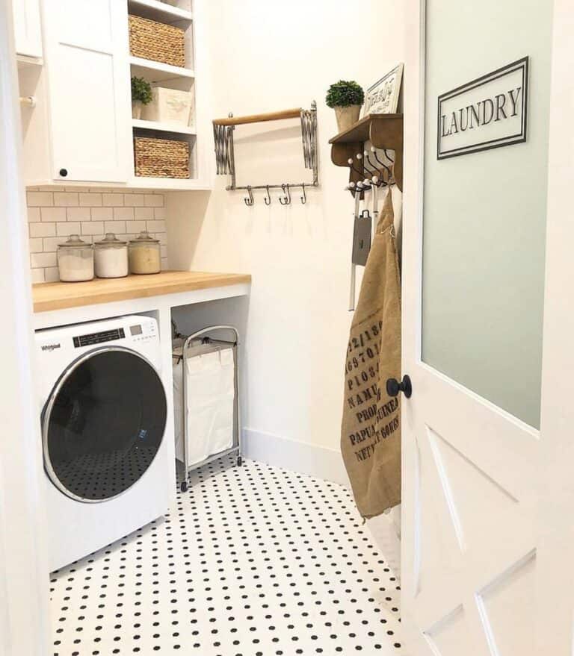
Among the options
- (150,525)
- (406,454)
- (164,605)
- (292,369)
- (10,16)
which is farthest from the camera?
(292,369)

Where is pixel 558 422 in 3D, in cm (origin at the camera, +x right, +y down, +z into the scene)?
(43, 15, 103)

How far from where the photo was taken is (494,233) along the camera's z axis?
1.29m

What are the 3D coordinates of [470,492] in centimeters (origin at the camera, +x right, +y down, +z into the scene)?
(41, 37, 143)

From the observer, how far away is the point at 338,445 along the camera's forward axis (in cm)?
322

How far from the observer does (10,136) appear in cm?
126

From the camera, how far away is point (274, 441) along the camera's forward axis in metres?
3.45

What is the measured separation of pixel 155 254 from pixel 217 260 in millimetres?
331

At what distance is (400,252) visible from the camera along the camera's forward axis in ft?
7.48

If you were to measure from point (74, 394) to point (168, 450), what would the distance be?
64 cm

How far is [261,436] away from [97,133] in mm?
1736

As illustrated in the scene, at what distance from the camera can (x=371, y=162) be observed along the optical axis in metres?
2.53

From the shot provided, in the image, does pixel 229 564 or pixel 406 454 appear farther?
pixel 229 564

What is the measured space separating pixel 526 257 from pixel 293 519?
1.99 m

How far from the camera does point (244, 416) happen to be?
3578mm

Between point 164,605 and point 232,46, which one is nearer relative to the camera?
point 164,605

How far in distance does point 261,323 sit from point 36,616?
2143 millimetres

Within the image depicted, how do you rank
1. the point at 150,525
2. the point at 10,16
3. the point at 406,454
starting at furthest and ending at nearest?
the point at 150,525
the point at 406,454
the point at 10,16

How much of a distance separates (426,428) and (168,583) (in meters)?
1.26

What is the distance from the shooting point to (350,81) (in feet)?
8.65

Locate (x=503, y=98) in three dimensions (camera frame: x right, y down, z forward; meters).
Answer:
(0.41, -0.44, 1.23)

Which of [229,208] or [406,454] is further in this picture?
[229,208]

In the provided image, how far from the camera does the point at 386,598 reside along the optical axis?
2256 mm
